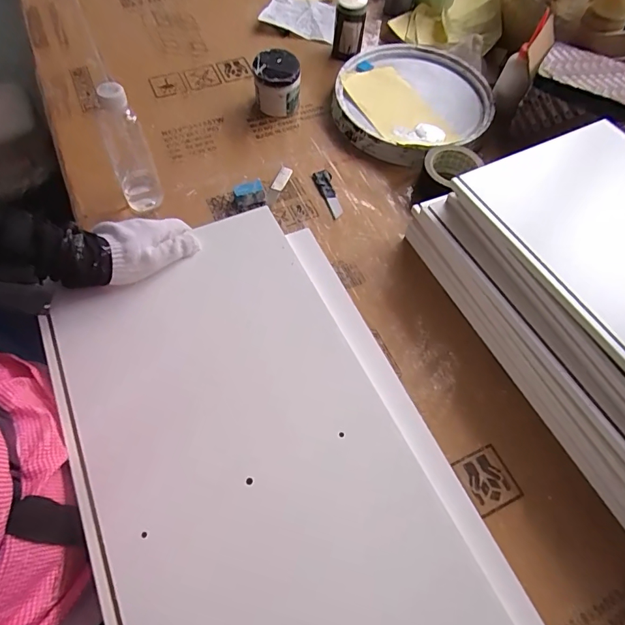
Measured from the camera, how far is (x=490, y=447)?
506mm

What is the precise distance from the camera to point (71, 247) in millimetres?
429

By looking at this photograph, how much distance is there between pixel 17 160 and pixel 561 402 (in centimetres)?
125.0

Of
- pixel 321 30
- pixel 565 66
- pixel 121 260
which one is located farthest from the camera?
pixel 321 30

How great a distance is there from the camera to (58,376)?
42.7 centimetres

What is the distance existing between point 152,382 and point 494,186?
538mm

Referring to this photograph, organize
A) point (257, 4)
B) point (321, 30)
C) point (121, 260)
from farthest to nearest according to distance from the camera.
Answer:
point (257, 4), point (321, 30), point (121, 260)

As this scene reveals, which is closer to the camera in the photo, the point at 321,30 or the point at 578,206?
the point at 578,206

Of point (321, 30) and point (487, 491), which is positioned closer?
point (487, 491)

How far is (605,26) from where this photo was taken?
66.5 centimetres

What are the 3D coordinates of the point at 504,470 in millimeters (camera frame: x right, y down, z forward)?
(225, 184, 495)

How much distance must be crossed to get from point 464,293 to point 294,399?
28.2 cm

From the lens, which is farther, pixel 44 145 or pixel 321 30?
pixel 44 145

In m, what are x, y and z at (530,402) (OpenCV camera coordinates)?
(0.277, 0.115, 0.537)

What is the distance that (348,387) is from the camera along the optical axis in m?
0.466

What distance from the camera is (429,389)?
539 millimetres

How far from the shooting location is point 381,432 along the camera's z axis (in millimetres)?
440

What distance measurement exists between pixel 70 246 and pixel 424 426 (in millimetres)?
402

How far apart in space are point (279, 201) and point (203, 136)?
0.619 ft

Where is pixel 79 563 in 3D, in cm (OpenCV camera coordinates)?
(-20.3, 22.0, 37.5)

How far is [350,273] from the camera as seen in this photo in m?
0.630

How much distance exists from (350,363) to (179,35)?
79.5 centimetres

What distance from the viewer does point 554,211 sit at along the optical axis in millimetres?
639
